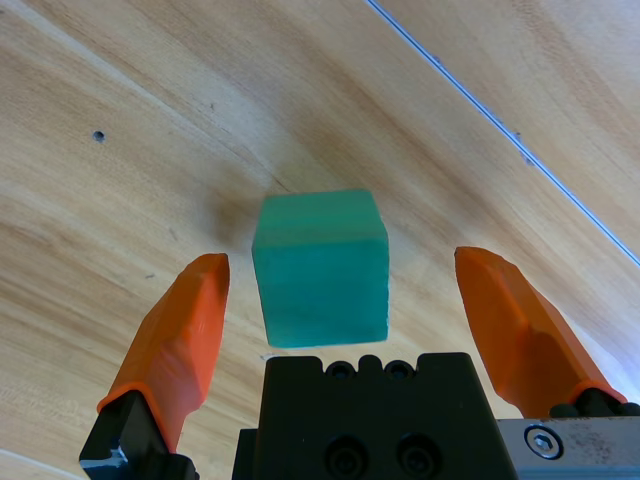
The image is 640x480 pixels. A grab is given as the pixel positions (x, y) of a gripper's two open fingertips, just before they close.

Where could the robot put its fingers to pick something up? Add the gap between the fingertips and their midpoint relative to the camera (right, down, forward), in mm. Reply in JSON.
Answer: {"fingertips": [[237, 255], [406, 245]], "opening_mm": 63, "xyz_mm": [1, 3, 148]}

